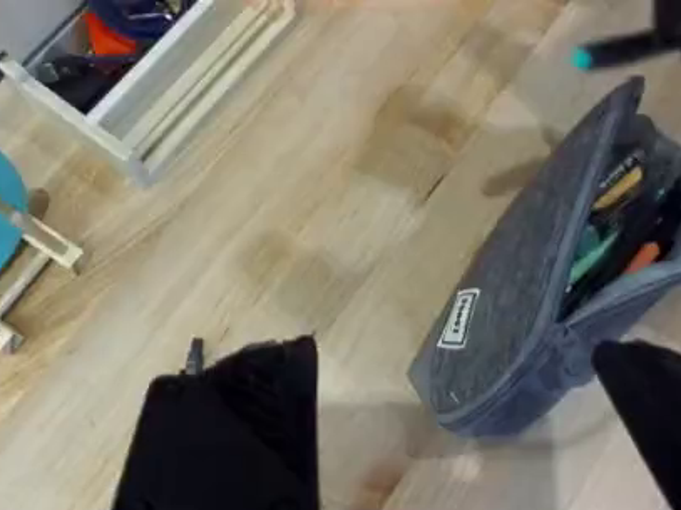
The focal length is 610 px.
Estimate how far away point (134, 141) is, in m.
0.424
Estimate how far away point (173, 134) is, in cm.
43.3
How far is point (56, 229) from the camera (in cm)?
42.6
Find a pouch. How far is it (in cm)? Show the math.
Pixel: (502, 358)
Endpoints: (511, 208), (630, 327)
Span in pixels = √((630 − 511)² + (327 − 208)²) = 168 px
True span ≈ 9.3 cm
Depth = focal length × true span ÷ span in pixels = 610 × 9.3 ÷ 168 = 33.8 cm
